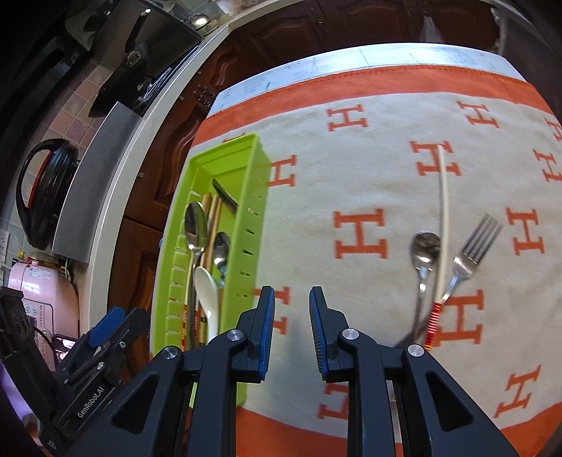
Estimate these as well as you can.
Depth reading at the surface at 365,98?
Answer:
The depth is 21.8 cm.
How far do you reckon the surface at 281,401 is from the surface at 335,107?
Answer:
My estimate is 33.8 cm.
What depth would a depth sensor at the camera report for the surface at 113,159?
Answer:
Estimated at 31.3 cm.
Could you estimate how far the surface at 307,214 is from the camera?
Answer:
I'd say 20.9 cm.
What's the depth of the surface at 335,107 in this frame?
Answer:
The surface at 335,107 sits about 23.3 cm away.
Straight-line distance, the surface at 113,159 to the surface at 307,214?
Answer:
Looks like 42.5 cm.
